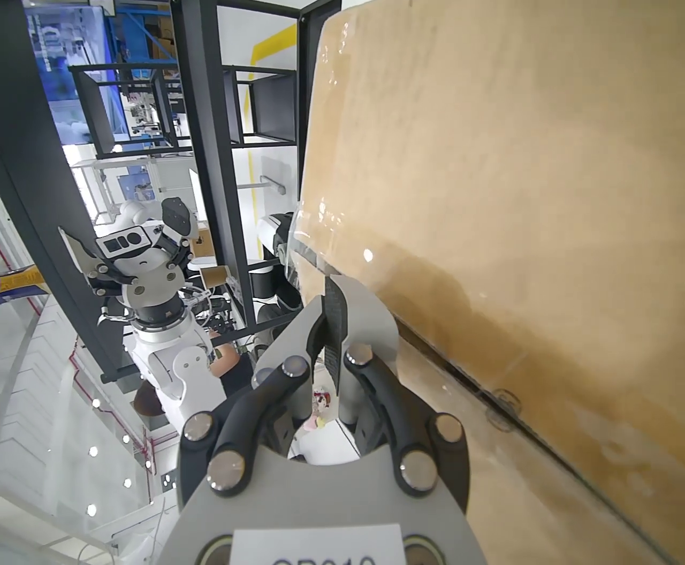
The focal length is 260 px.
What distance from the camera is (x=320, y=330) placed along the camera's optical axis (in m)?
0.104

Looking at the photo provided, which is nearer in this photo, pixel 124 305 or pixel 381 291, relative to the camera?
pixel 381 291

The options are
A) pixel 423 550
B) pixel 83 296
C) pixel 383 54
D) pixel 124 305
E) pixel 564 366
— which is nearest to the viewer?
pixel 423 550

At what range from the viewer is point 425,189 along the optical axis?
0.302 feet

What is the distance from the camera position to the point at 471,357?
0.090 metres

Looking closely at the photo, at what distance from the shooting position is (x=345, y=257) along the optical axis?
5.48 inches

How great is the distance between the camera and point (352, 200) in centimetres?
12.7

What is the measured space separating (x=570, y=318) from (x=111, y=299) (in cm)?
43.5

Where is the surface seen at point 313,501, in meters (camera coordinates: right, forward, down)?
(-0.004, 0.051, 0.044)

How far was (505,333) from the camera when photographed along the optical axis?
0.256 feet

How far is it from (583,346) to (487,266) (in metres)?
0.031

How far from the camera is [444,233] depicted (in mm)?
90

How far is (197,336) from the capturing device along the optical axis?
0.420 m

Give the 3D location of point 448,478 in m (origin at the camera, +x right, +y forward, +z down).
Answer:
(0.026, 0.059, 0.046)

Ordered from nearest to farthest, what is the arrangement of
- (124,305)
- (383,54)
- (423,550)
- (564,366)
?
1. (423,550)
2. (564,366)
3. (383,54)
4. (124,305)

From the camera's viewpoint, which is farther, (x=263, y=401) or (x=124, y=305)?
(x=124, y=305)

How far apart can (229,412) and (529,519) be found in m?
0.110

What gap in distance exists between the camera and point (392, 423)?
66mm

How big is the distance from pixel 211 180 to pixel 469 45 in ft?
2.260

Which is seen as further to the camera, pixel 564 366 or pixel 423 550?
pixel 564 366

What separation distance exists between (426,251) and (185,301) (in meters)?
0.405

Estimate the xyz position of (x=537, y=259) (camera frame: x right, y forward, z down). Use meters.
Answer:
(0.054, 0.067, -0.006)

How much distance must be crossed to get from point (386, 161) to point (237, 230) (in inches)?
18.32
